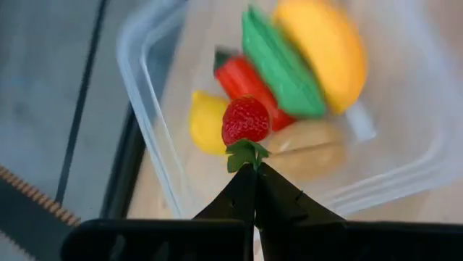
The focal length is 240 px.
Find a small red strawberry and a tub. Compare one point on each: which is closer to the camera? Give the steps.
Small red strawberry: pixel (247, 119), depth ≈ 10.8 cm
Tub: pixel (145, 109), depth ≈ 24.6 cm
Comparison: 10.8 < 24.6
Closer to the camera: small red strawberry
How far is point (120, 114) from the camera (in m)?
1.38
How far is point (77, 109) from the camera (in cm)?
155.1
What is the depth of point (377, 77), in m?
0.17
